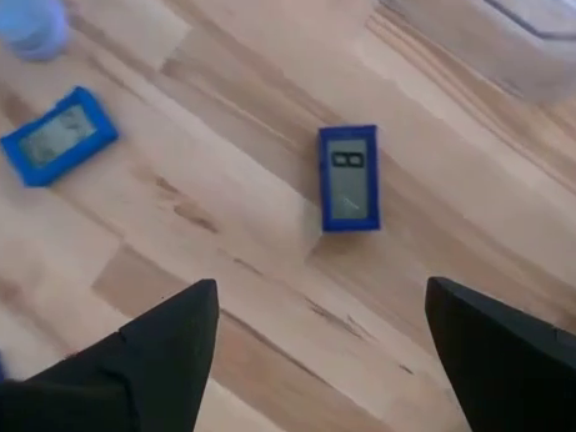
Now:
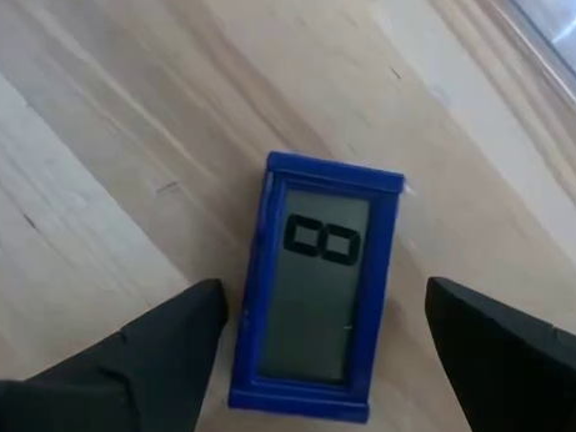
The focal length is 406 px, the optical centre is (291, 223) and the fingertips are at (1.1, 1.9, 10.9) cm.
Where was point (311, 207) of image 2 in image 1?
[341, 147]
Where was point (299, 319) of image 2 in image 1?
[342, 191]
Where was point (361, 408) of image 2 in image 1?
[375, 221]
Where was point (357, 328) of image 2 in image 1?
[370, 193]
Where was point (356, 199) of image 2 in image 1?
[359, 139]
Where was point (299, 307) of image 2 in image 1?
[341, 186]
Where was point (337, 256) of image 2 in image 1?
[356, 165]
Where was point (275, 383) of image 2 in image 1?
[338, 218]
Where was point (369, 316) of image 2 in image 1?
[373, 186]
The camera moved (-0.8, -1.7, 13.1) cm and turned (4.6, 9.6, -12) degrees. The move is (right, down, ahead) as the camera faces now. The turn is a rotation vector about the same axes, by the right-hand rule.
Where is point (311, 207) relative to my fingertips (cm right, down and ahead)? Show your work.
In image 1: (341, 147)
Lens distortion: small, but the parallax is too slight for a reliable depth
Depth ~ 9.5 cm
Right of the camera = (x - centre x) * depth / focal length = (311 - 291) * 9.5 / 406 = 0.5 cm
Down from the camera = (y - centre y) * depth / focal length = (207 - 223) * 9.5 / 406 = -0.4 cm
Offset = (right, down, depth) - fingertips = (0.5, -0.4, 9.5) - (1.1, 1.9, 10.9) = (-0.6, -2.3, -1.4) cm
Would the fingertips close on that exact spot? no
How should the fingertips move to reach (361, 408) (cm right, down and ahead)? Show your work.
In image 1: (375, 221)
Lens distortion: small
Corrected for the turn = (375, 221) rotated by (-4.6, -9.6, 12) degrees = (302, 263)
Parallax in y = 263 - 408 = -145 px
Pixels from centre = 263 - 223 = 40 px
Depth = (focal length * move down - pixels from centre * move ahead) / parallax = (406 * (-1.7) - 40 * 13.1) / (-145) = (-690.2 - 524) / (-145) = -1214.2 / (-145) = 8.4 cm
Right of the camera = (x - centre x) * depth / focal length = (361 - 291) * 8.4 / 406 = 1.4 cm
Down from the camera = (y - centre y) * depth / focal length = (408 - 223) * 8.4 / 406 = 3.8 cm
Offset = (right, down, depth) - fingertips = (1.4, 3.8, 8.4) - (1.1, 1.9, 10.9) = (0.3, 1.9, -2.5) cm
Would the fingertips close on that exact spot? maybe
